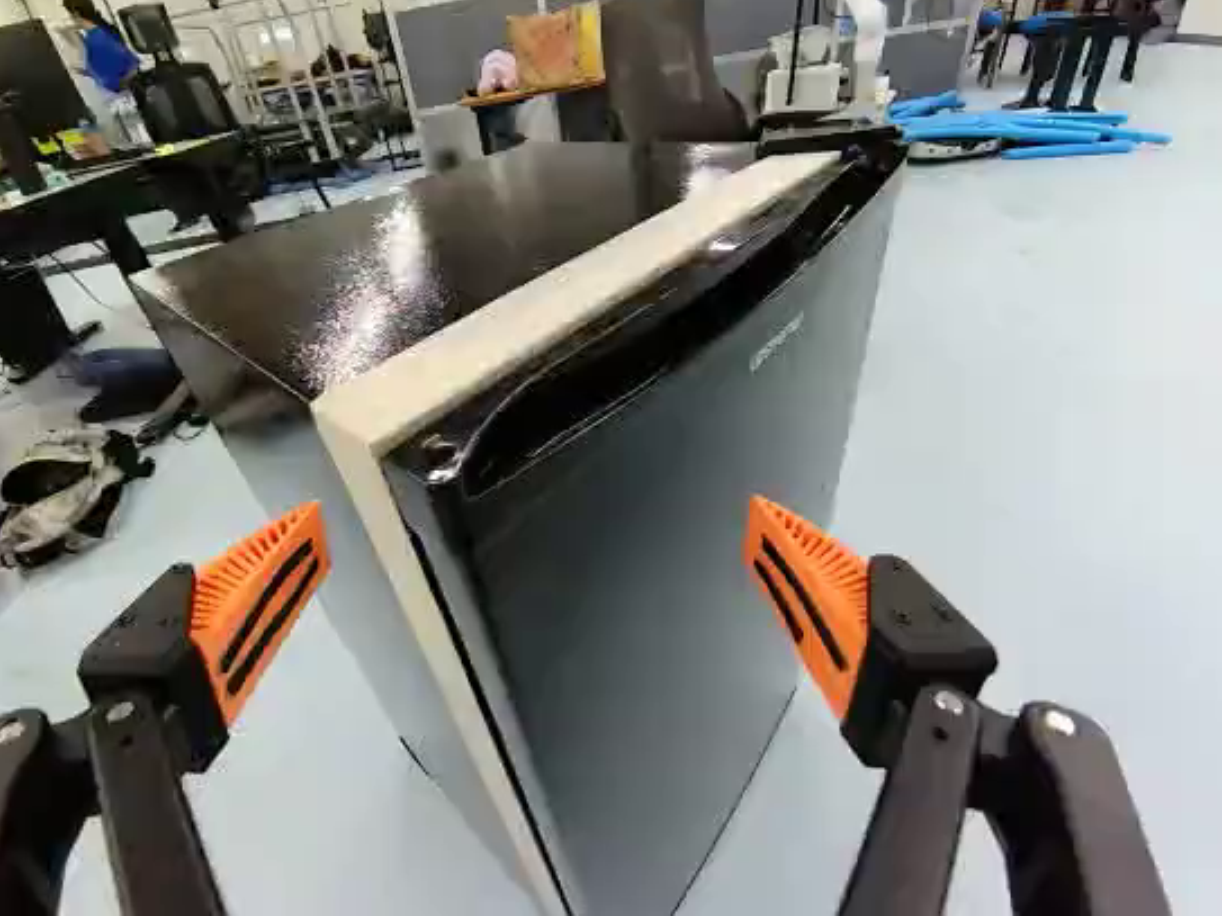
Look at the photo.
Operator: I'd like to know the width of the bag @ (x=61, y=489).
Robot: 28.5 centimeters.
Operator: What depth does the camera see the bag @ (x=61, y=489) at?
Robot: 141.1 centimeters.
